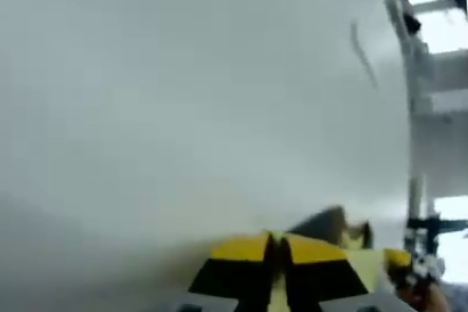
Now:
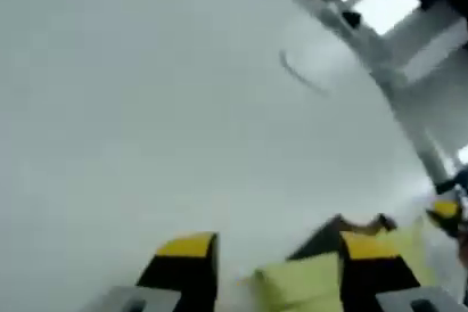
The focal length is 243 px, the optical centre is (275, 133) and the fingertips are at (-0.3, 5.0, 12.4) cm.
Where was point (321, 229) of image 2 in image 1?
[321, 214]
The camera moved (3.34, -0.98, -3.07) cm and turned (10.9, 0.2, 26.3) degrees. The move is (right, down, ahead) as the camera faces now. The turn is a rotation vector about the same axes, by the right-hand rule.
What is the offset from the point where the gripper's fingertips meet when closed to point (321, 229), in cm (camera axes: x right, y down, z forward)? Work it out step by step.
In image 1: (321, 214)
Lens distortion: small
With the camera's turn undone = (321, 214) rotated by (-10.9, -0.2, -26.3) degrees = (368, 236)
Parallax in x = 368 − 321 = 47 px
Pixels from centre = 368 − 275 = 93 px
Depth = (focal length × move right − pixels from centre × move ahead) / parallax = (243 × 3.34 − 93 × (-3.07)) / 47 = (811.62 − (-285.51)) / 47 = 1097.13 / 47 = 23.3 cm
Right of the camera ≈ 4.7 cm
Down from the camera ≈ 9.9 cm
From the fingertips = (right, down, depth) − fingertips = (4.7, 9.9, 23.3) − (-0.3, 5.0, 12.4) = (5.0, 4.9, 10.9) cm
Between the fingers? no
